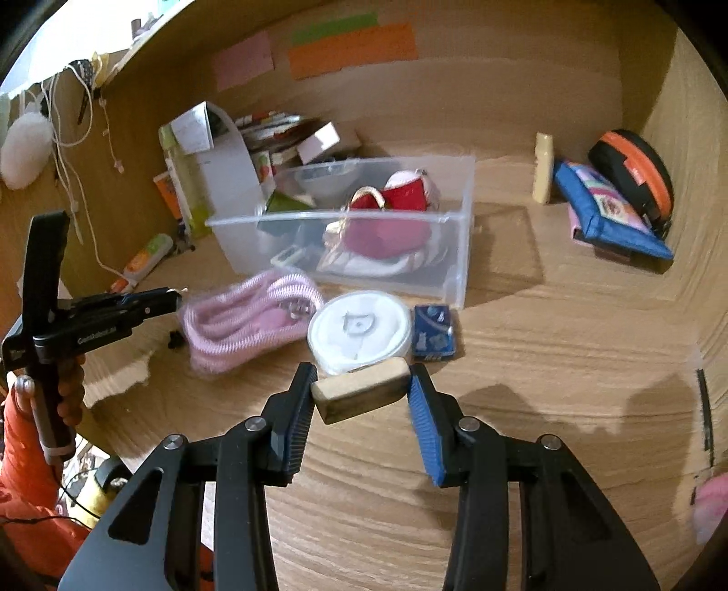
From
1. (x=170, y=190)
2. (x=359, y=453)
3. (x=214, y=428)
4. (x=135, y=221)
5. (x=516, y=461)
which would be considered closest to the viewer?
(x=516, y=461)

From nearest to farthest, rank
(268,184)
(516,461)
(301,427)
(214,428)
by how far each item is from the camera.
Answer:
(516,461) → (301,427) → (214,428) → (268,184)

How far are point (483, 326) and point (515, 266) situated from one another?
0.286 feet

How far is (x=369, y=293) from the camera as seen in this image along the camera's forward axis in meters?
0.191

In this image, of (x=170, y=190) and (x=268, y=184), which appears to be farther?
(x=170, y=190)

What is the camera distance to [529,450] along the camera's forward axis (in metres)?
0.061

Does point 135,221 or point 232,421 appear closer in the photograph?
point 232,421

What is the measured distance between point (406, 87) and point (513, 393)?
40.7cm

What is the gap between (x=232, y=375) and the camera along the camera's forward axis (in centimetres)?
19.3

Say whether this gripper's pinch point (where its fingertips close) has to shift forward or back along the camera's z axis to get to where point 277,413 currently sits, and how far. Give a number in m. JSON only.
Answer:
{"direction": "back", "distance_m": 0.047}

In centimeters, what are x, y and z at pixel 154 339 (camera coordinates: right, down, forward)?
(-22.3, 4.0, 24.4)

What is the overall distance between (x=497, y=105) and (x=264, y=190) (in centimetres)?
34.6

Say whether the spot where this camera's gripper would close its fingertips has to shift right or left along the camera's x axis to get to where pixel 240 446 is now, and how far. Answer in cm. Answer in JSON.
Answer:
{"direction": "left", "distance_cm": 3.4}

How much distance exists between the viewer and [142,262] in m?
0.363

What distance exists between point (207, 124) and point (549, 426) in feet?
1.484

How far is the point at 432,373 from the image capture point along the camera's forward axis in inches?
6.68

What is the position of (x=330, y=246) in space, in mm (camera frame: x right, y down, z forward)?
(-24, -45, 222)

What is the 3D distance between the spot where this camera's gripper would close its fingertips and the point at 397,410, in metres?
0.042

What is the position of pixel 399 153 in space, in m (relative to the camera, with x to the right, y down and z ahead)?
(0.062, -0.234, 0.395)

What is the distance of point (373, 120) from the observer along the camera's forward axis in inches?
14.60

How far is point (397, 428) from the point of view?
0.145m

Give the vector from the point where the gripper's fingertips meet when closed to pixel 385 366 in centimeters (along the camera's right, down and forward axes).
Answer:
(0.9, -1.1, -2.0)

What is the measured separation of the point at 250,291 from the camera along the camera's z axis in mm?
219

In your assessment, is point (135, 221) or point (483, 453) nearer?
point (483, 453)

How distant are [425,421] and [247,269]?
262 mm

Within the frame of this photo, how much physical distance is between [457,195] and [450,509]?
0.302 metres

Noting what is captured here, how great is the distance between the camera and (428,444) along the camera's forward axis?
0.077 m
